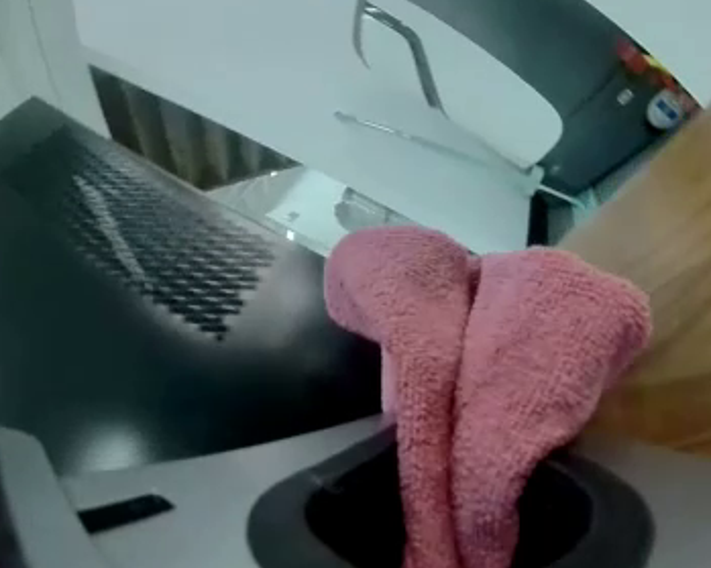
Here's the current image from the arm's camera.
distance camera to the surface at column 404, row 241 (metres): 0.10
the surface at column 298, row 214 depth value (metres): 4.19
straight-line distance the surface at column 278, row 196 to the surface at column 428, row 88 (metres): 3.61
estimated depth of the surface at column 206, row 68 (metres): 1.22
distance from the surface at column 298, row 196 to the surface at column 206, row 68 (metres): 3.17
